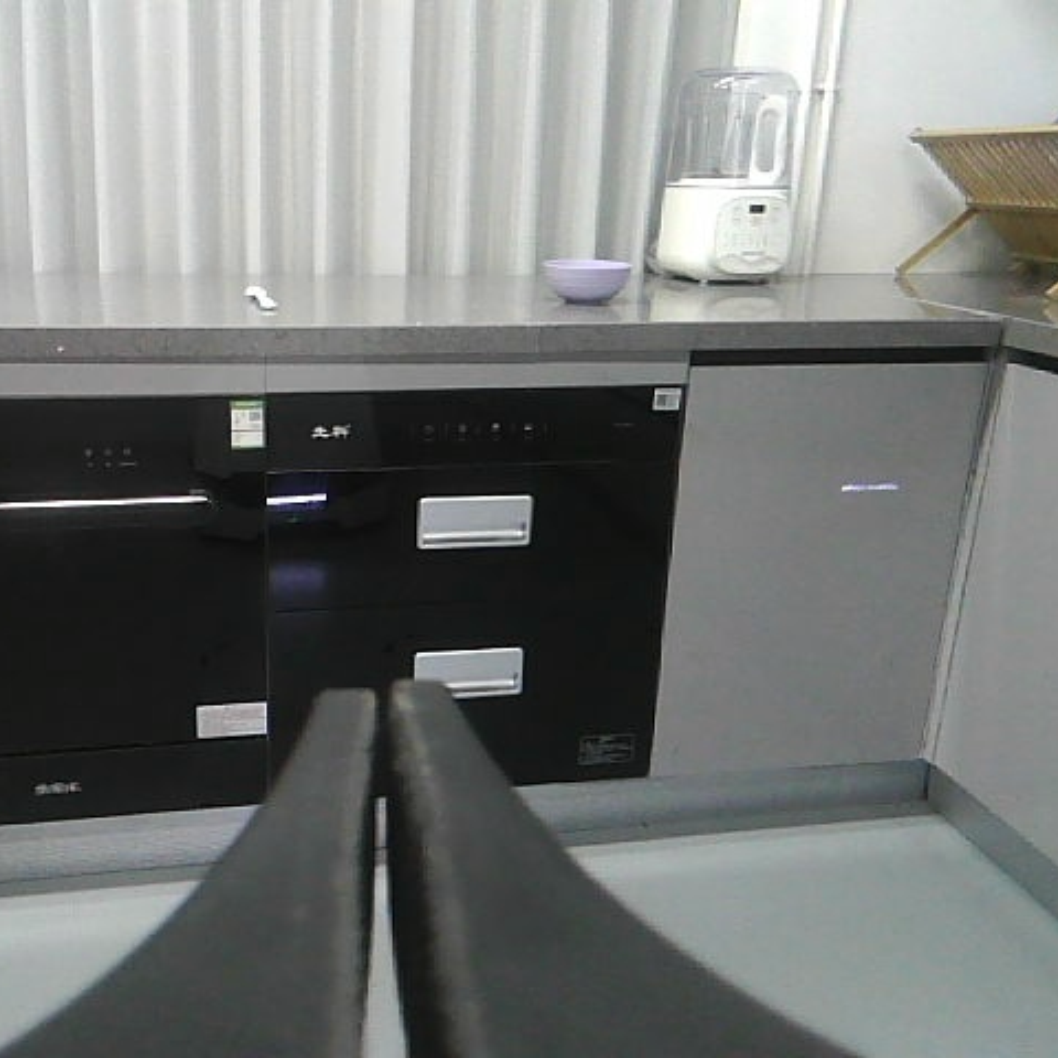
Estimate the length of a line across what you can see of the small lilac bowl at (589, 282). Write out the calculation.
Physical size: about 11.4 cm
Opposite edges: (547, 282), (627, 282)
Size in the image = 627 - 547 = 80 px
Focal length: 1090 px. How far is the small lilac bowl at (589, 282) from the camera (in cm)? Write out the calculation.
Depth = focal length * physical size / size in the image = 1090 * 11.4 / 80 = 155.3 cm
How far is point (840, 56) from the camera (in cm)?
201.1
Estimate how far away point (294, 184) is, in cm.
198.5
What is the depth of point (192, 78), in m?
1.858
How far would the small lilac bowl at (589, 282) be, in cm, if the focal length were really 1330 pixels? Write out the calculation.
Depth = focal length * physical size / size in the image = 1330 * 11.4 / 80 = 189.5 cm
